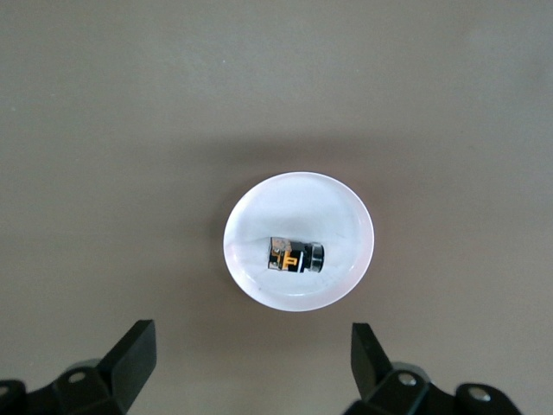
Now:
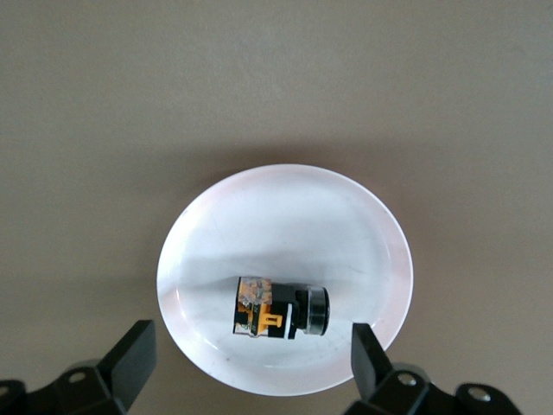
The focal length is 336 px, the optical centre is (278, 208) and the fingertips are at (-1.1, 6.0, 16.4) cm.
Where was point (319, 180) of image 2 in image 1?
[322, 181]
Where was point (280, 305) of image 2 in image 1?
[296, 252]
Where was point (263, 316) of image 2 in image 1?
[286, 258]
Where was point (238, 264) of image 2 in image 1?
[270, 229]
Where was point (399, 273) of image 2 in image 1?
[366, 239]
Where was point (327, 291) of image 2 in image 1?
[323, 247]
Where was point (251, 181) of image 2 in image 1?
[281, 180]
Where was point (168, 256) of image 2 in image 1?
[230, 223]
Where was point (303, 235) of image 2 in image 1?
[310, 213]
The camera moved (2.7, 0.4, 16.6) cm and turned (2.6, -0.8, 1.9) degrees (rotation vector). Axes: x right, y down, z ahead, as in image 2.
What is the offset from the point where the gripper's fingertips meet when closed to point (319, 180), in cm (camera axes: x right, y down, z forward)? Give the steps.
In image 1: (322, 181)
Lens distortion: small
Without the rotation = (322, 181) rotated by (-2.6, 0.8, -1.9) degrees = (326, 195)
Shift in y = 195 - 180 = 15 px
Pixels from centre = 195 - 208 = -13 px
Depth = (focal length * move down - pixels from centre * move ahead) / shift = (336 * 0.4 - (-13) * 16.6) / 15 = (134.4 - (-215.8)) / 15 = 350.2 / 15 = 23.3 cm
Right of the camera = (x - centre x) * depth / focal length = (319 - 278) * 23.3 / 336 = 2.8 cm
Down from the camera = (y - centre y) * depth / focal length = (180 - 208) * 23.3 / 336 = -1.9 cm
Offset = (right, down, depth) - fingertips = (2.8, -1.9, 23.3) - (-1.1, 6.0, 16.4) = (3.9, -7.9, 6.9) cm
Between the fingers? no
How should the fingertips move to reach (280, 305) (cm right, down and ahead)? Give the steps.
In image 1: (296, 252)
Lens distortion: small
Without the rotation = (296, 252) rotated by (-2.6, 0.8, -1.9) degrees = (303, 267)
Shift in y = 267 - 305 = -38 px
Pixels from centre = 267 - 208 = 59 px
Depth = (focal length * move down - pixels from centre * move ahead) / shift = (336 * 0.4 - 59 * 16.6) / (-38) = (134.4 - 979.4) / (-38) = -845 / (-38) = 22.2 cm
Right of the camera = (x - centre x) * depth / focal length = (280 - 278) * 22.2 / 336 = 0.1 cm
Down from the camera = (y - centre y) * depth / focal length = (305 - 208) * 22.2 / 336 = 6.4 cm
Offset = (right, down, depth) - fingertips = (0.1, 6.4, 22.2) - (-1.1, 6.0, 16.4) = (1.2, 0.4, 5.8) cm
Between the fingers? no
